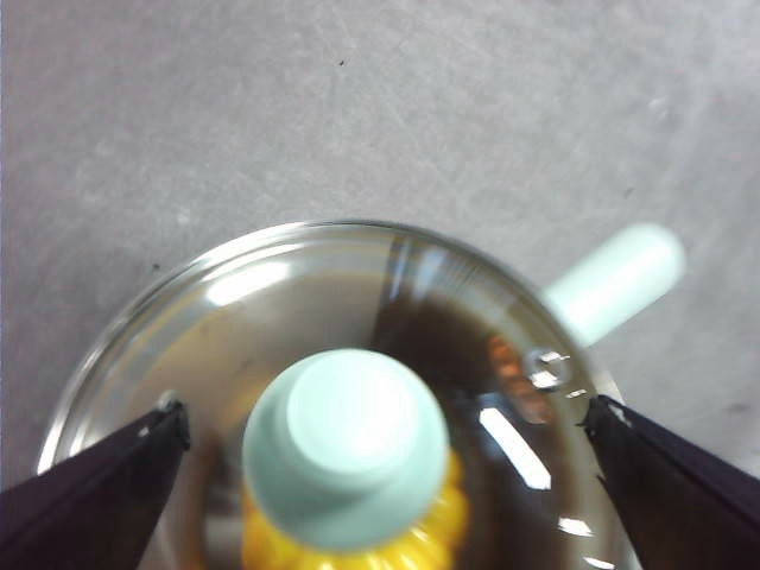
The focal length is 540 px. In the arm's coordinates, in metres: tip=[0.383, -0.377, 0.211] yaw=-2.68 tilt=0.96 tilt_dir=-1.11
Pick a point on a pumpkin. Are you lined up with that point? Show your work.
Pumpkin: pixel (439, 527)
Where the gripper would land, going straight down: (393, 415)
Gap right in the image ≈ 0.012 m
Gap up in the image ≈ -0.016 m
Image right, in the arm's axes = (cos(yaw), sin(yaw)) = (cos(-2.68), sin(-2.68)) = (-0.895, -0.445)
Image up, in the arm's axes = (-sin(yaw), cos(yaw)) = (0.445, -0.895)
Move = gap right × image right + gap up × image up = 0.012 × (-0.895, -0.445) + (-0.016) × (0.445, -0.895) = (-0.018, 0.009) m
Goal = tip + move = (0.383, -0.377) + (-0.018, 0.009) = (0.365, -0.368) m
Distance to move = √((-0.018)² + 0.009²) = 0.02012 m
Lined up (within 0.02 m)? 0.02012 ≥ 0.02, so no
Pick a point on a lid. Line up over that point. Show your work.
Lid: pixel (298, 298)
Where the gripper would land, going straight down: (393, 415)
Gap right in the image ≈ -0.031 m
Gap up in the image ≈ 0.051 m
Image right, in the arm's axes = (cos(yaw), sin(yaw)) = (cos(-2.68), sin(-2.68)) = (-0.895, -0.445)
Image up, in the arm's axes = (-sin(yaw), cos(yaw)) = (0.445, -0.895)
Move = gap right × image right + gap up × image up = -0.031 × (-0.895, -0.445) + 0.051 × (0.445, -0.895) = (0.050, -0.032) m
Goal = tip + move = (0.383, -0.377) + (0.050, -0.032) = (0.433, -0.409) m
Distance to move = √(0.050² + (-0.032)²) = 0.059 m
Lined up to begin with (within 0.02 m)? 0.059 ≥ 0.02, so no
